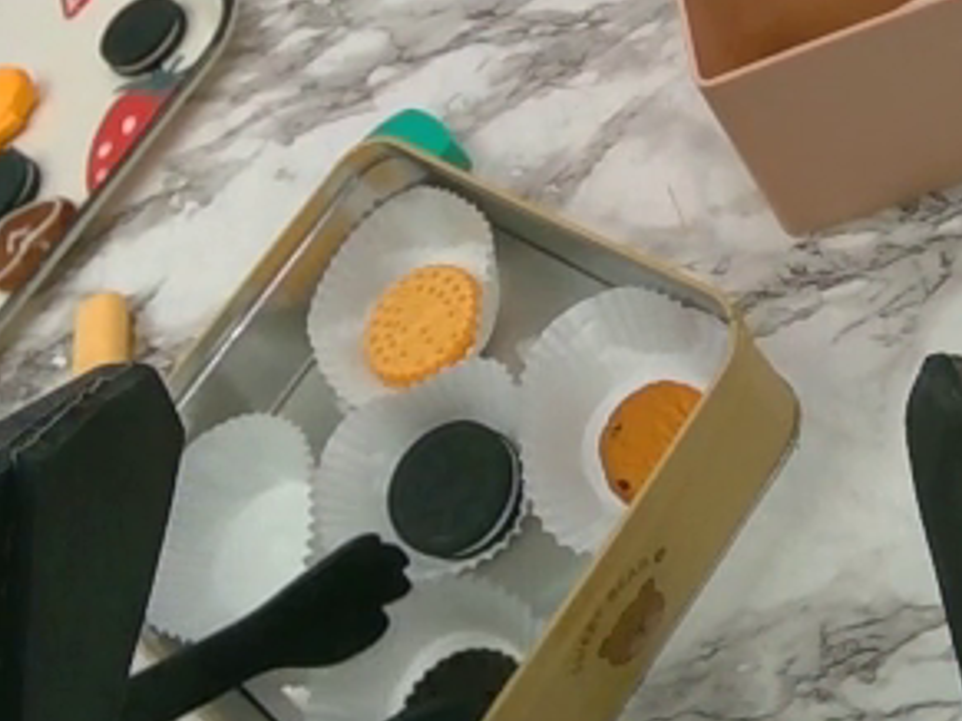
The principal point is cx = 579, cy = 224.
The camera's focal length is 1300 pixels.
Input: Write the position of the tan cookie relative to the camera as x, y, z, in inches, using the axes x right, y down, z forward.
Output: -2.2, 1.4, 18.2
